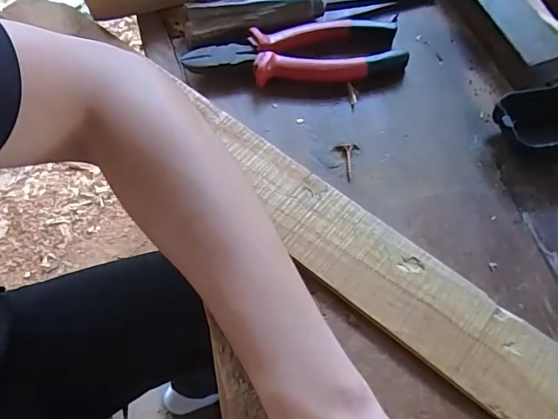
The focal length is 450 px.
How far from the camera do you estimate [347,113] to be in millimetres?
378

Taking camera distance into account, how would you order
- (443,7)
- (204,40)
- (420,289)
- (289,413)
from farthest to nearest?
1. (443,7)
2. (204,40)
3. (420,289)
4. (289,413)

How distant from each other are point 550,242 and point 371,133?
152 mm

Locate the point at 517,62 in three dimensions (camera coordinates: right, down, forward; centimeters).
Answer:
(19.9, -12.3, 38.7)

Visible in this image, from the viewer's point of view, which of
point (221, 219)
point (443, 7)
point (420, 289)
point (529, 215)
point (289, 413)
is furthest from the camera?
point (443, 7)

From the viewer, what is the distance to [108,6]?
0.406 m

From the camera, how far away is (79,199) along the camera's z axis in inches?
48.21

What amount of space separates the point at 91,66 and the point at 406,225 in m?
0.243

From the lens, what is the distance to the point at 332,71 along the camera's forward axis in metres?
0.381

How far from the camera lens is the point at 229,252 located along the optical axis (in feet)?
0.851

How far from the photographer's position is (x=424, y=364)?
0.930 ft

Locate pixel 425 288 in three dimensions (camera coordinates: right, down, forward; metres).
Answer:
(0.097, 0.053, 0.302)

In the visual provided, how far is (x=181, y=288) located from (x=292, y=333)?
24.9cm

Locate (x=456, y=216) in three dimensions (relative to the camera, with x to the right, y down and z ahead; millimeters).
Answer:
(129, 5, 333)

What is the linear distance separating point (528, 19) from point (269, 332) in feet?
1.144

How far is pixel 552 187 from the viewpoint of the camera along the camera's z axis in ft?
1.151

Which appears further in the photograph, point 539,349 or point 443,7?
point 443,7

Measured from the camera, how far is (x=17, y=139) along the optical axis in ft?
0.852

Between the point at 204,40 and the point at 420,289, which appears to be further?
the point at 204,40

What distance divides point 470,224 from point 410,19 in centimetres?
21.2

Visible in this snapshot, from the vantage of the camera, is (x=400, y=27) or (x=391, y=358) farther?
(x=400, y=27)

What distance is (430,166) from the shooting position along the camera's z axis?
0.353 meters

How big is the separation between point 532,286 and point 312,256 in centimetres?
15.2
